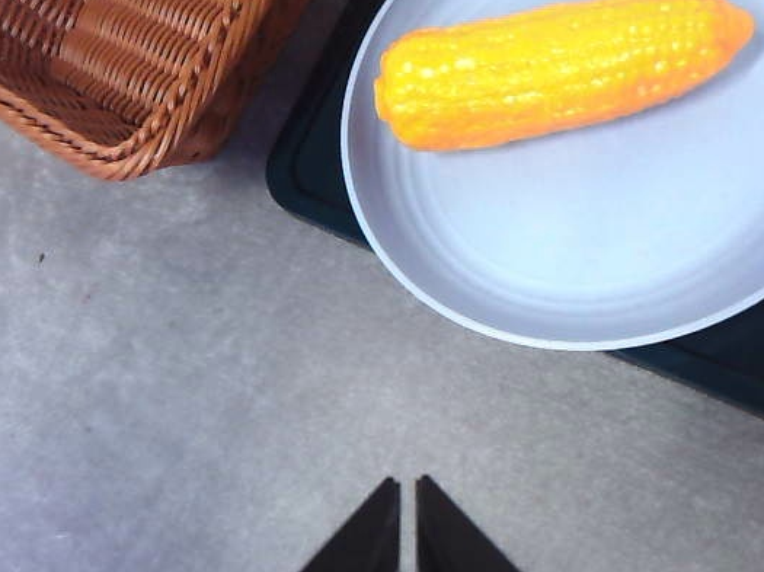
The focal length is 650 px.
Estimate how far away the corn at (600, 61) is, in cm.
23.4
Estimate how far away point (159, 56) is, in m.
0.352
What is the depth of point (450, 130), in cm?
25.6
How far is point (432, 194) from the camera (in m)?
0.279
